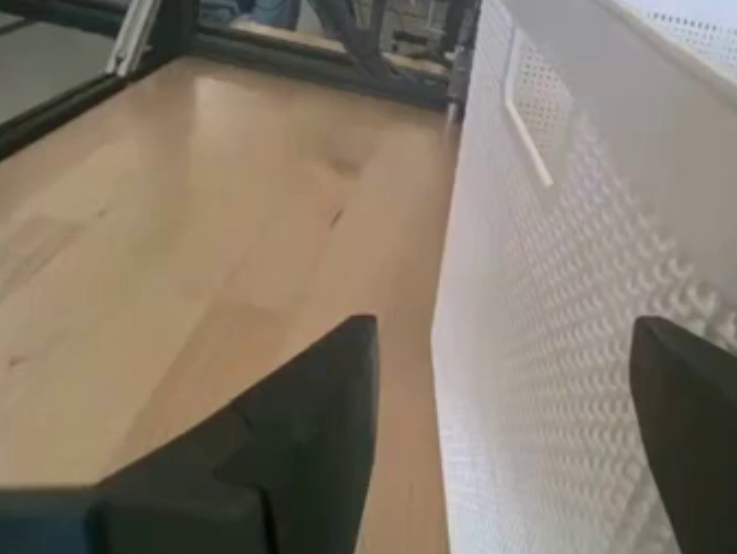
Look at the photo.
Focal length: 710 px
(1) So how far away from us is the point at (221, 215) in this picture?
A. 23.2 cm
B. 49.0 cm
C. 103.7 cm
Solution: B.
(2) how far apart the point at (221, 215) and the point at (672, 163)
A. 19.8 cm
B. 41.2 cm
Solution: B.
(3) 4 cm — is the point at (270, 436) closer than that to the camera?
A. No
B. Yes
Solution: A.
